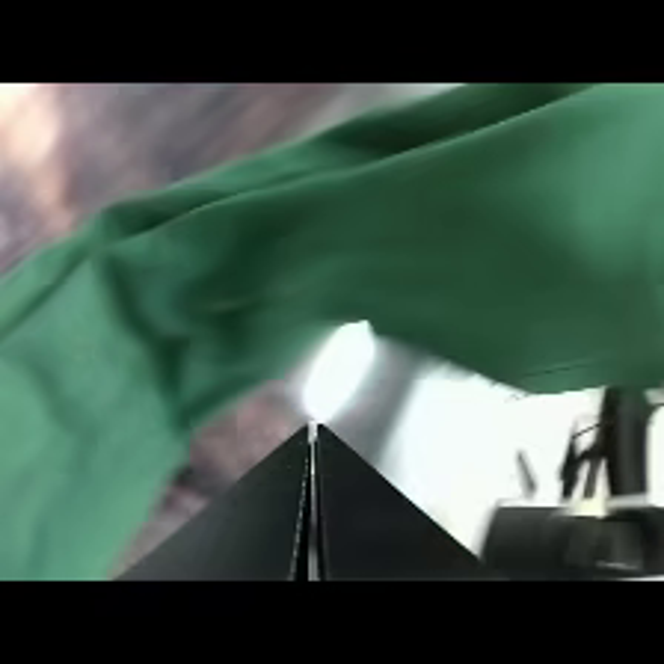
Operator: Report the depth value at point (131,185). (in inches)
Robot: 14.9
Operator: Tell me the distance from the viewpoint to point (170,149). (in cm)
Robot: 40.1
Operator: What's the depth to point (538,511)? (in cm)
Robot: 66.9
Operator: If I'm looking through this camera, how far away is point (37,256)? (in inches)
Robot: 13.0
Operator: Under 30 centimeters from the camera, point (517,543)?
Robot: No.
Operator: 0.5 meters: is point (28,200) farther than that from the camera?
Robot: No.
